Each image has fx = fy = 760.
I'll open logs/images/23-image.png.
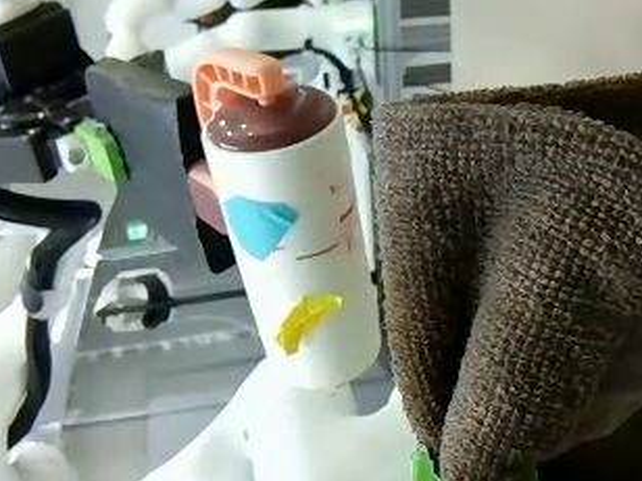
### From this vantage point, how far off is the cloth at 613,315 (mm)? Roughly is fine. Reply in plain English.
I'd estimate 109 mm.

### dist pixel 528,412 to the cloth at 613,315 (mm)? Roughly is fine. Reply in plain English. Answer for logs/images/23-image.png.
It's about 20 mm.

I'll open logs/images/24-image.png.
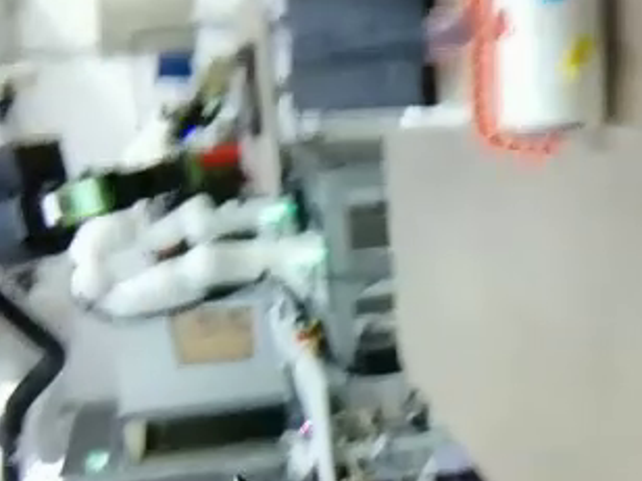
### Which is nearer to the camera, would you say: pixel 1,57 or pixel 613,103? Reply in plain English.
pixel 613,103

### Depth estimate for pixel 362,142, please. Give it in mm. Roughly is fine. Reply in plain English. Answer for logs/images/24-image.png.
2677 mm, roughly.

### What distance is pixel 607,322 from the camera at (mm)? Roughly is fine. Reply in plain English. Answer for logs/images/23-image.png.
109 mm from the camera.

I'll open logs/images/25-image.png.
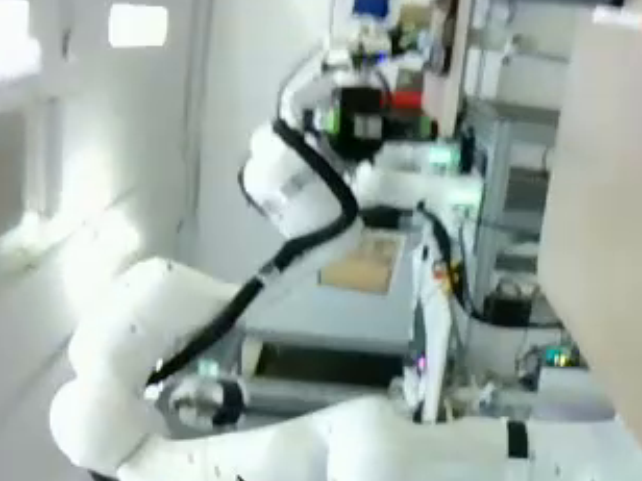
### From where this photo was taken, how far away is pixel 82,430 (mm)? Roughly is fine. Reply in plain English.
821 mm or so.

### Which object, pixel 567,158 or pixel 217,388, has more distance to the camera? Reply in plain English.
Farther: pixel 217,388

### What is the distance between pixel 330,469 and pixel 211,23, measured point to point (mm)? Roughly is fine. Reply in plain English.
Best guess: 5464 mm.

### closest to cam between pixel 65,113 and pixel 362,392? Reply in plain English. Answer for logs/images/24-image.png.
Pixel 362,392 is in front.

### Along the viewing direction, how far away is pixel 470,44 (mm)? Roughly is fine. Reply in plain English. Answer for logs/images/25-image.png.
2171 mm from the camera.

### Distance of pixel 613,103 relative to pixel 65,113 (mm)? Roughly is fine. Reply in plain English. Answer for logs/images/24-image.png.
Best guess: 5663 mm.

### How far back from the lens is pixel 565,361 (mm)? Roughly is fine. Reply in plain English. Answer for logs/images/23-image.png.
Around 110 mm.

